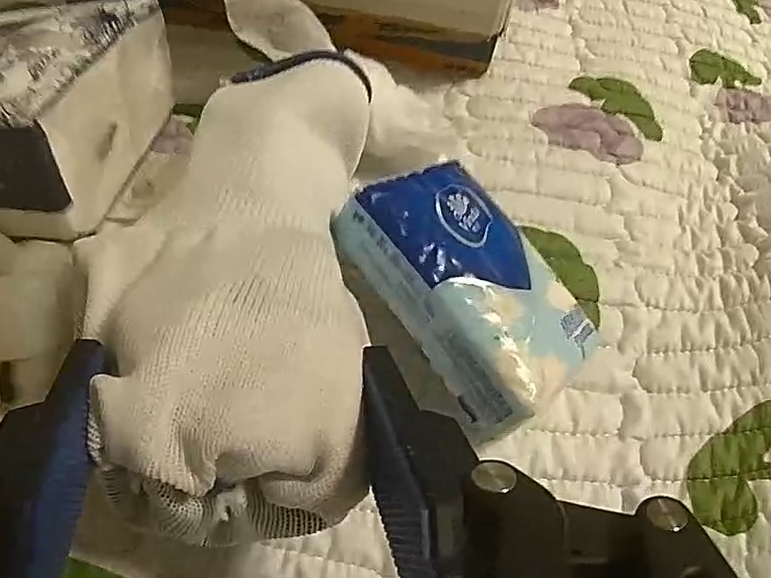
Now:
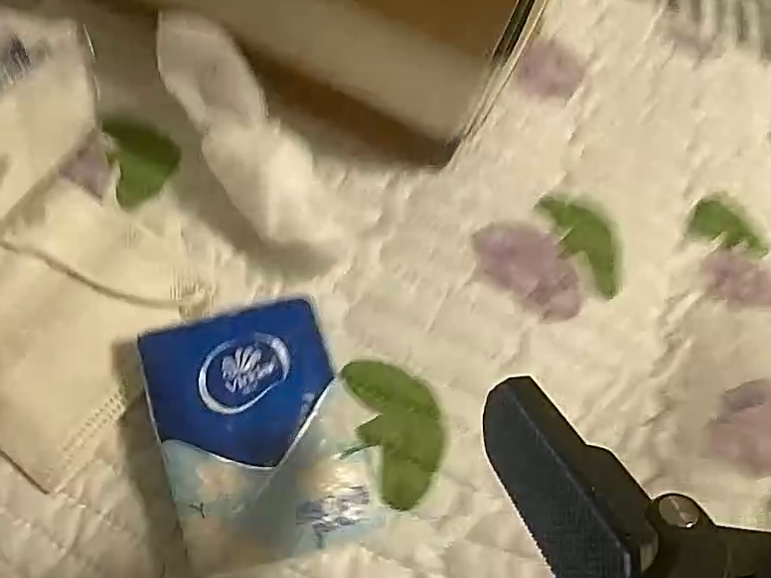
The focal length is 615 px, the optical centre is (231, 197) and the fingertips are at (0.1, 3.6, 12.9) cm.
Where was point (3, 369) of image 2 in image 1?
[178, 306]
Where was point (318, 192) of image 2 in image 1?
[410, 97]
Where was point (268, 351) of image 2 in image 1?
[470, 197]
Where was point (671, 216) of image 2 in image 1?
[676, 73]
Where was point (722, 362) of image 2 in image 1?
[768, 161]
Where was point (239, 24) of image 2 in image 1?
out of view
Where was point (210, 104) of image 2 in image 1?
[282, 50]
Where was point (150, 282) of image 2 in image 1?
[294, 195]
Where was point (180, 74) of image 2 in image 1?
[250, 29]
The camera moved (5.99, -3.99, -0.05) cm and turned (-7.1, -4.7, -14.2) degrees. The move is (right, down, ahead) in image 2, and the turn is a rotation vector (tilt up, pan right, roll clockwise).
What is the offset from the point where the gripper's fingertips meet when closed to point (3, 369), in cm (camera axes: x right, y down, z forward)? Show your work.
Same point in image 1: (178, 306)
Lens distortion: too large to triangulate
Depth by eye ≈ 17.3 cm
Right of the camera ≈ -6.9 cm
Down from the camera ≈ 5.2 cm
From the fingertips = (right, down, depth) − fingertips = (-6.9, 5.2, 17.3) − (0.1, 3.6, 12.9) = (-7.0, 1.6, 4.4) cm
If I closed now, would that point be between the fingertips? no
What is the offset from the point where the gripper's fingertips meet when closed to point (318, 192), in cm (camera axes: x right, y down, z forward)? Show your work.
Same point in image 1: (410, 97)
Lens distortion: small
Corrected for the turn = (410, 97) rotated by (7.1, 4.7, 14.2) degrees = (501, 70)
Disparity in x = 501 − 318 = 183 px
Pixels from centre = 501 − 231 = 270 px
Depth = (focal length × move right − pixels from centre × move ahead) ÷ disparity = (615 × 5.99 − 270 × (-0.05)) ÷ 183 = (3683.85 − (-13.5)) ÷ 183 = 3697.35 ÷ 183 = 20.2 cm
Right of the camera = (x − centre x) × depth ÷ focal length = (318 − 231) × 20.2 ÷ 615 = 2.9 cm
Down from the camera = (y − centre y) × depth ÷ focal length = (192 − 197) × 20.2 ÷ 615 = -0.2 cm
From the fingertips = (right, down, depth) − fingertips = (2.9, -0.2, 20.2) − (0.1, 3.6, 12.9) = (2.8, -3.8, 7.3) cm
If I closed now, would that point be between the fingertips? no
